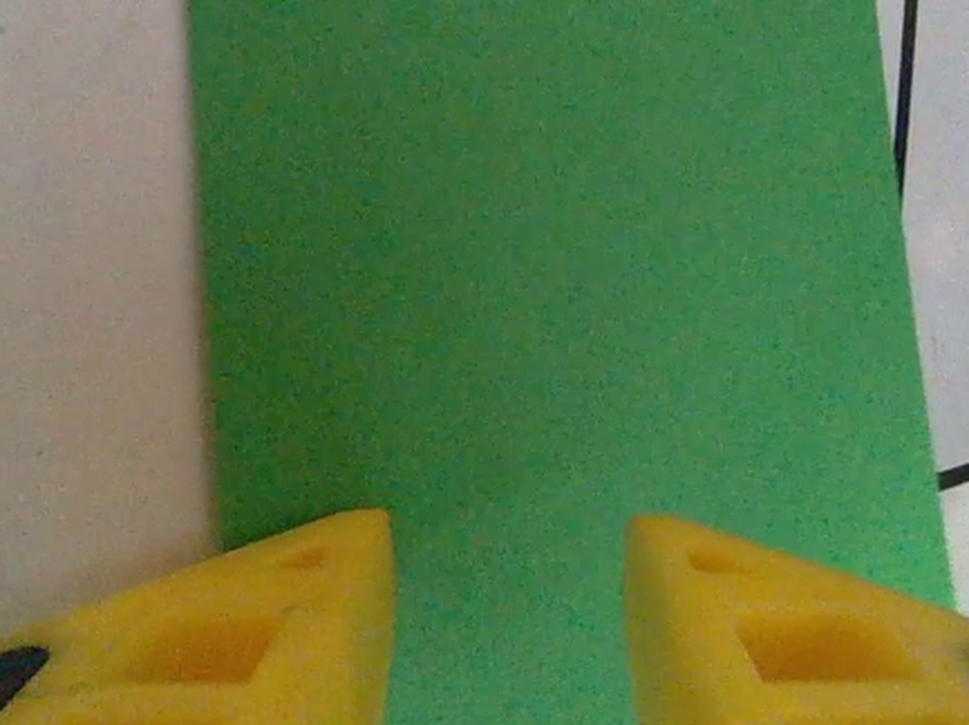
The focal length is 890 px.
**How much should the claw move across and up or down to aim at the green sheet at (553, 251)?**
Just 0.6 cm right and 2.2 cm up.

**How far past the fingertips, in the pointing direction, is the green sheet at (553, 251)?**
2.7 cm.

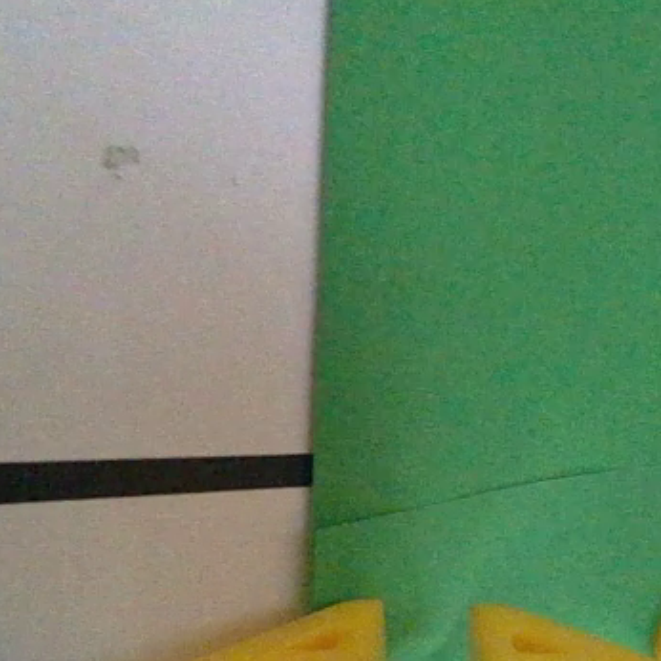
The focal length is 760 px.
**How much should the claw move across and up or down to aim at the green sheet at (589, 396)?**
Just 2.5 cm right and 1.6 cm up.

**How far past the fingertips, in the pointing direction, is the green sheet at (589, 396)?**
3.3 cm.

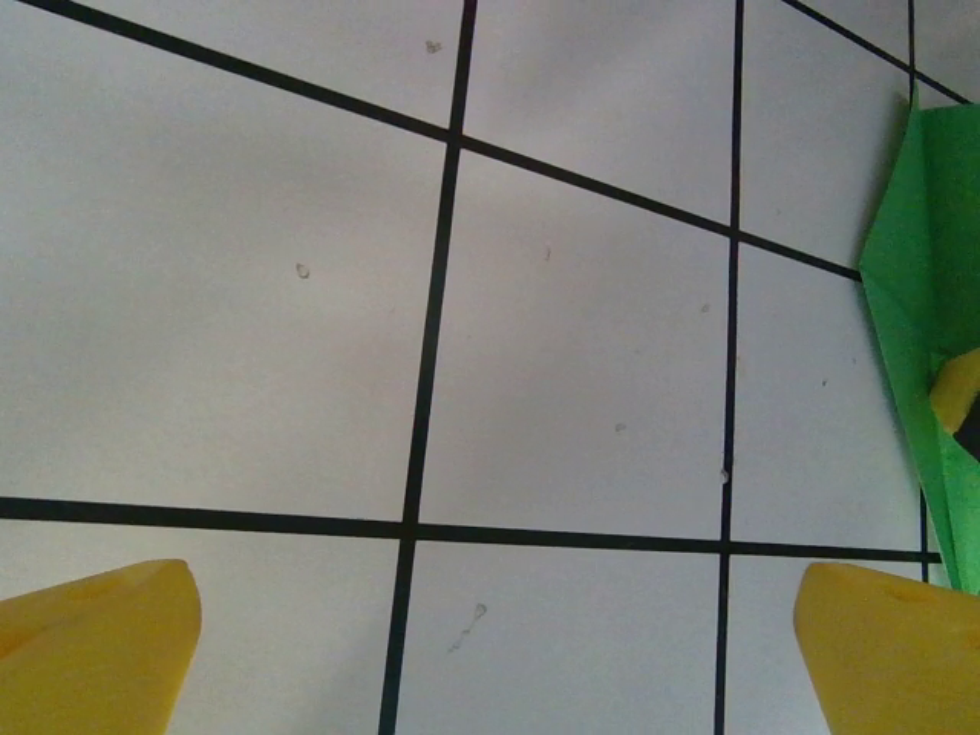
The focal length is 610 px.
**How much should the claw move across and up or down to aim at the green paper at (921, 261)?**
Just 17.2 cm right and 0.5 cm up.

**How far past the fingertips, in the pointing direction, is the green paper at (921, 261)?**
16.7 cm.

